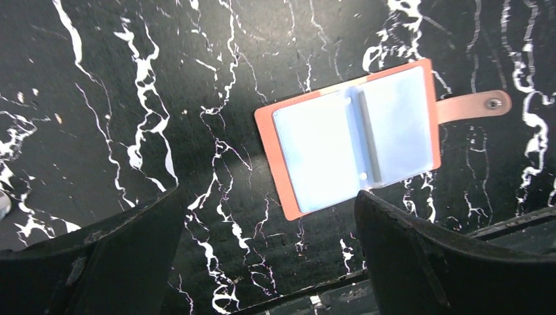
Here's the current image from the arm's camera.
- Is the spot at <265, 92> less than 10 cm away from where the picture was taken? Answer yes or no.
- No.
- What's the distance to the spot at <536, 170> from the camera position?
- Roughly 29.2 cm.
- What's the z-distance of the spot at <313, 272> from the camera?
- It's roughly 29.1 cm from the lens.
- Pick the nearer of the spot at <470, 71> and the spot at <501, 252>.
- The spot at <501, 252> is closest.
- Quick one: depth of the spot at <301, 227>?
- Approximately 27.5 cm.
